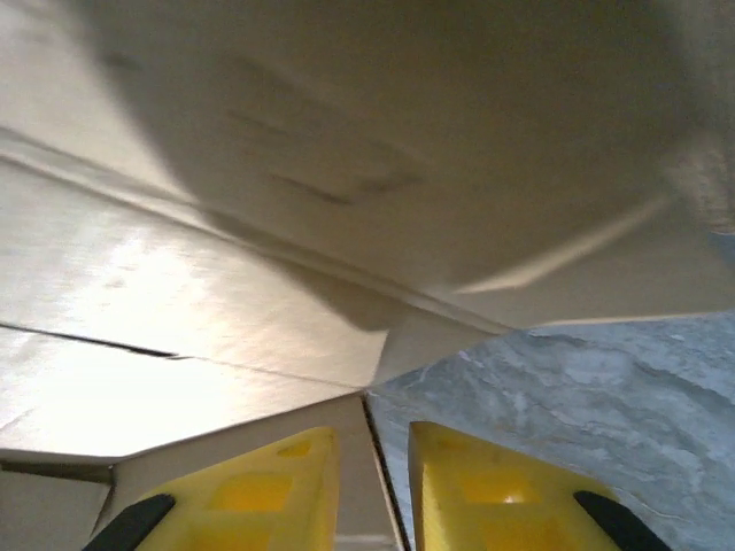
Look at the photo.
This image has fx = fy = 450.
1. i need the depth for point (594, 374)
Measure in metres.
0.176 m or so.
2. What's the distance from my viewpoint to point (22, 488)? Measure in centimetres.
It's 20.9 cm away.
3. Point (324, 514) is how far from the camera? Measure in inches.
About 2.9 in.
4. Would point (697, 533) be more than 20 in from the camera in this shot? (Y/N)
N
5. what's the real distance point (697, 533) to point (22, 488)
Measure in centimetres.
Straight line: 29.0 cm.
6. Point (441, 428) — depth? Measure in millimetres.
Looks like 86 mm.
